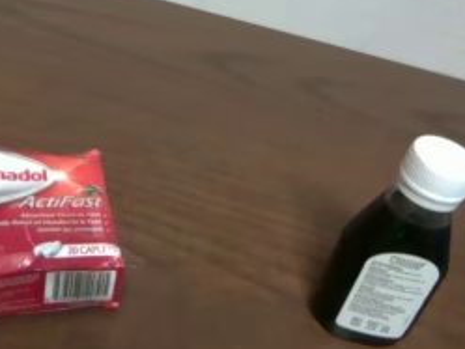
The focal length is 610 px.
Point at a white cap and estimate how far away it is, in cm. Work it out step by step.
Position in the image: (439, 168)
Endpoints: (421, 206), (452, 142)
Size in the image = √((452 − 421)² + (206 − 142)²) = 71 px
Actual size ≈ 3.2 cm
Distance from the camera = focal length × actual size / size in the image = 610 × 3.2 / 71 = 27.5 cm
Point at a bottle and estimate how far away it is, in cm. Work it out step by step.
Position in the image: (389, 262)
Endpoints: (354, 218), (448, 265)
Size in the image = √((448 − 354)² + (265 − 218)²) = 105 px
Actual size ≈ 4.6 cm
Distance from the camera = focal length × actual size / size in the image = 610 × 4.6 / 105 = 26.7 cm
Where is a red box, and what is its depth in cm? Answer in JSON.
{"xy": [43, 265], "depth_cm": 26.5}
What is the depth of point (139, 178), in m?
0.379
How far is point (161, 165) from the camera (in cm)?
39.5
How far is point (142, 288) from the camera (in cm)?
30.8
